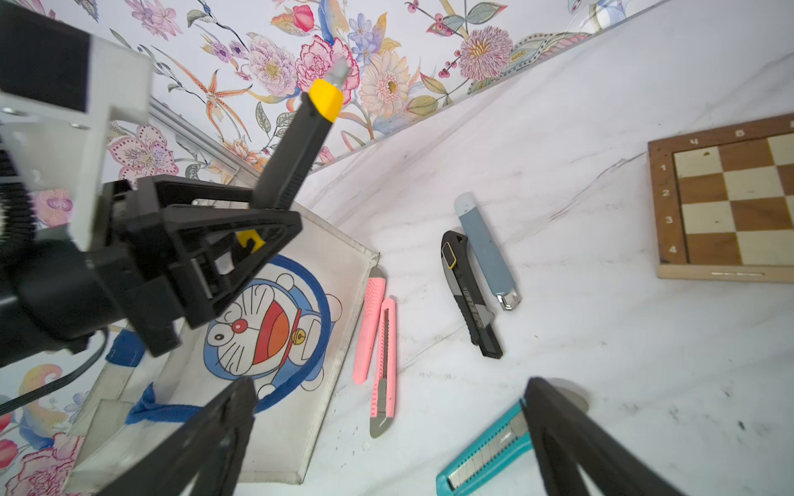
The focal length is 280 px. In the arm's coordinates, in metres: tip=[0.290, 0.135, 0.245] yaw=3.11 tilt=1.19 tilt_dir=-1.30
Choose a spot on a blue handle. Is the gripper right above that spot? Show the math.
Blue handle: at (325, 321)
Spot straight below the gripper: (544, 432)
Gap right in the image ≈ -0.215 m
Gap up in the image ≈ 0.114 m
Image right, in the arm's axes = (cos(yaw), sin(yaw)) = (cos(3.11), sin(3.11)) = (-1.000, 0.032)
Image up, in the arm's axes = (-sin(yaw), cos(yaw)) = (-0.032, -1.000)
Move = gap right × image right + gap up × image up = -0.215 × (-1.000, 0.032) + 0.114 × (-0.032, -1.000) = (0.211, -0.121) m
Target = tip + move = (0.290, 0.135) + (0.211, -0.121) = (0.501, 0.014) m
Distance to move = √(0.211² + (-0.121)²) = 0.243 m
Lined up (within 0.02 m)? 0.243 ≥ 0.02, so no
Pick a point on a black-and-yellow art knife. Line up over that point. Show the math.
Black-and-yellow art knife: at (297, 146)
Spot straight below the gripper: (544, 432)
Gap right in the image ≈ -0.056 m
Gap up in the image ≈ 0.138 m
Image right, in the arm's axes = (cos(yaw), sin(yaw)) = (cos(3.11), sin(3.11)) = (-1.000, 0.032)
Image up, in the arm's axes = (-sin(yaw), cos(yaw)) = (-0.032, -1.000)
Move = gap right × image right + gap up × image up = -0.056 × (-1.000, 0.032) + 0.138 × (-0.032, -1.000) = (0.052, -0.140) m
Target = tip + move = (0.290, 0.135) + (0.052, -0.140) = (0.342, -0.005) m
Distance to move = √(0.052² + (-0.140)²) = 0.149 m
Lined up to begin with (within 0.02 m)? 0.149 ≥ 0.02, so no
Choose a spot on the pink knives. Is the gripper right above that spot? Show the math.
Pink knives: at (385, 343)
Spot straight below the gripper: (544, 432)
Gap right in the image ≈ -0.172 m
Gap up in the image ≈ 0.098 m
Image right, in the arm's axes = (cos(yaw), sin(yaw)) = (cos(3.11), sin(3.11)) = (-1.000, 0.032)
Image up, in the arm's axes = (-sin(yaw), cos(yaw)) = (-0.032, -1.000)
Move = gap right × image right + gap up × image up = -0.172 × (-1.000, 0.032) + 0.098 × (-0.032, -1.000) = (0.169, -0.104) m
Target = tip + move = (0.290, 0.135) + (0.169, -0.104) = (0.459, 0.031) m
Distance to move = √(0.169² + (-0.104)²) = 0.198 m
Lined up (within 0.02 m)? 0.198 ≥ 0.02, so no
